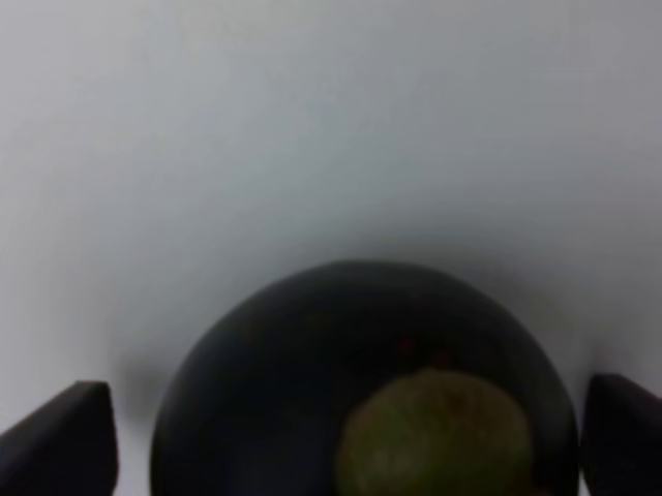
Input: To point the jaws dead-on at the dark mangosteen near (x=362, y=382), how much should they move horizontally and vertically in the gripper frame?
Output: The horizontal and vertical correction to target the dark mangosteen near (x=362, y=382) is 0.0 cm right and 2.3 cm up.
